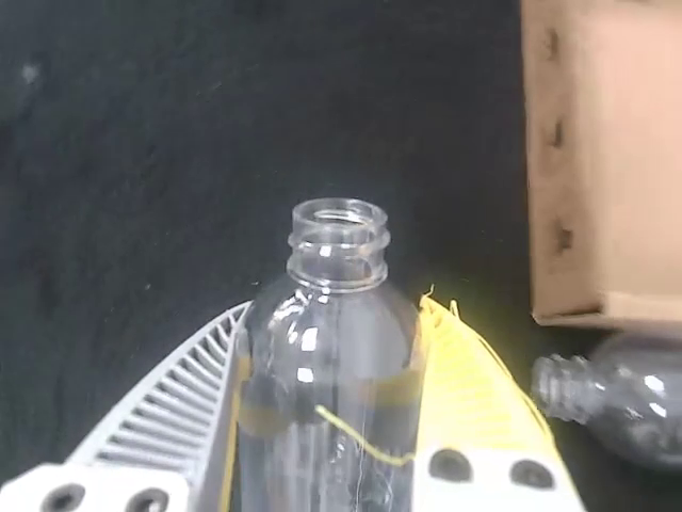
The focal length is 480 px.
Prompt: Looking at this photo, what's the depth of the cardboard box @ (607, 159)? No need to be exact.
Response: 0.20 meters

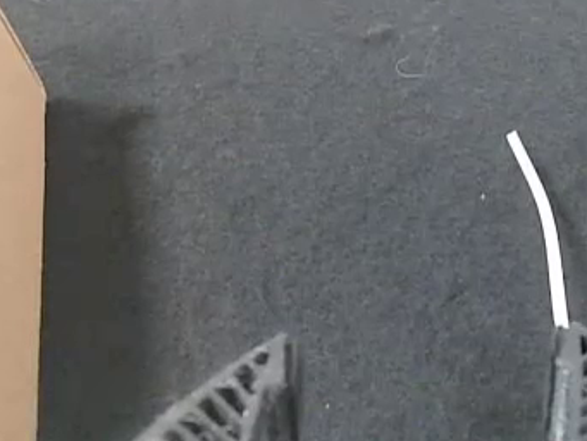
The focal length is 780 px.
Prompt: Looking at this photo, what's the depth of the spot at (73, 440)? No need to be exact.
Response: 0.21 meters

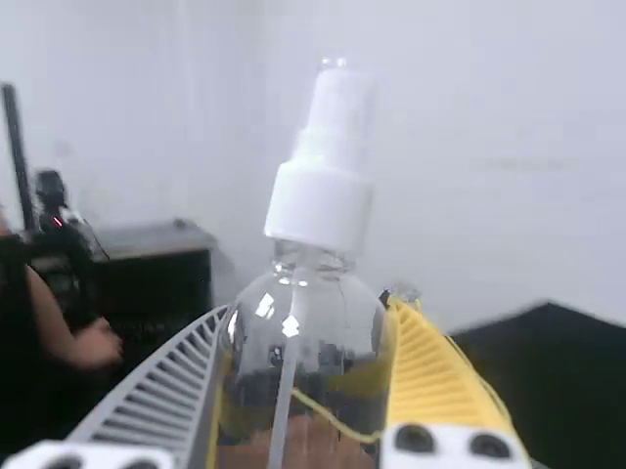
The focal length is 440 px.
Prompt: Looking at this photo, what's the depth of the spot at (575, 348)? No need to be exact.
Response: 0.57 meters

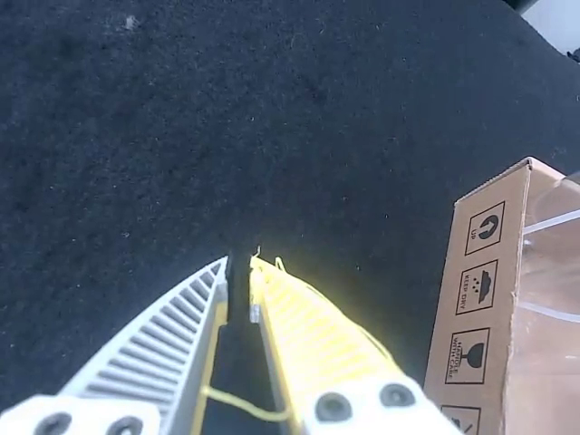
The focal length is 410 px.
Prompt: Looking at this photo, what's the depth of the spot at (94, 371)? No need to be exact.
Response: 0.08 meters

